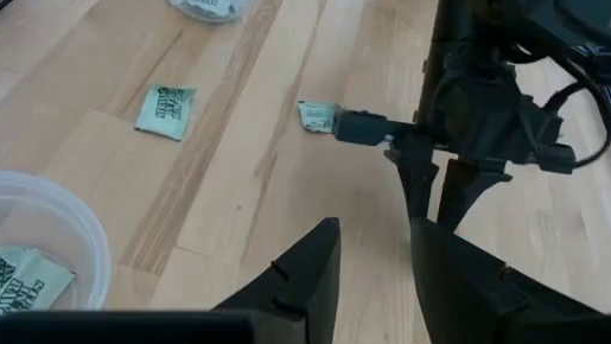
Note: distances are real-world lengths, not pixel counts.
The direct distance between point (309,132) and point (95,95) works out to 17 centimeters.
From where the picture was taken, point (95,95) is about 30 centimeters away.
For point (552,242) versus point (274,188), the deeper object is point (552,242).
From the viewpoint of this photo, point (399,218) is 34 centimeters away.
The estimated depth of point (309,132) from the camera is 35 centimeters.
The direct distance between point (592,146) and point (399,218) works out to 40 centimeters.
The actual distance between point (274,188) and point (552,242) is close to 31 centimeters.
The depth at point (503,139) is 22 centimeters.
